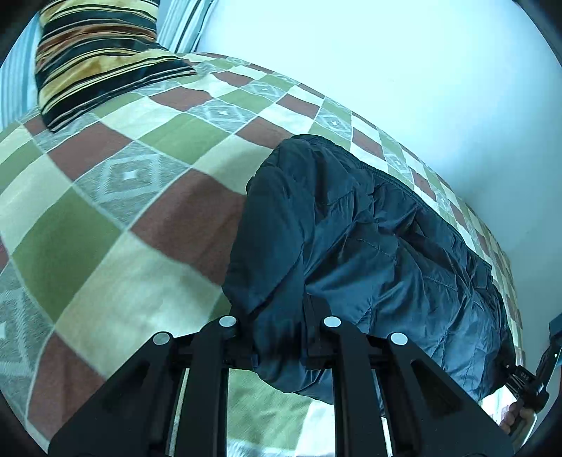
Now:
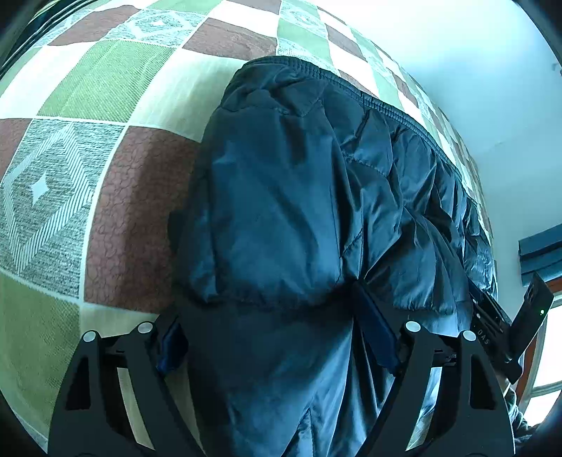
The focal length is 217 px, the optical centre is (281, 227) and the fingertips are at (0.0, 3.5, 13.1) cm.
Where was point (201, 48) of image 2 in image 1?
[247, 137]
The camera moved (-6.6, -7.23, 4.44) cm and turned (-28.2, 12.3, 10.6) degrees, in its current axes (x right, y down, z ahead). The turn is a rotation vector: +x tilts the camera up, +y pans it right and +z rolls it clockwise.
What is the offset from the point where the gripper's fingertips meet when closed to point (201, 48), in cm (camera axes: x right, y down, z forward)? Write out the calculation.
Same point in image 1: (247, 137)
Lens distortion: too large to triangulate
Depth by eye: about 14.4 cm
Right of the camera: about -7.7 cm
Down from the camera: about -17.1 cm
Offset = (right, down, depth) - fingertips = (-7.7, -17.1, 14.4) - (0.0, 3.5, 13.1) = (-7.7, -20.6, 1.3) cm
Between the fingers? no
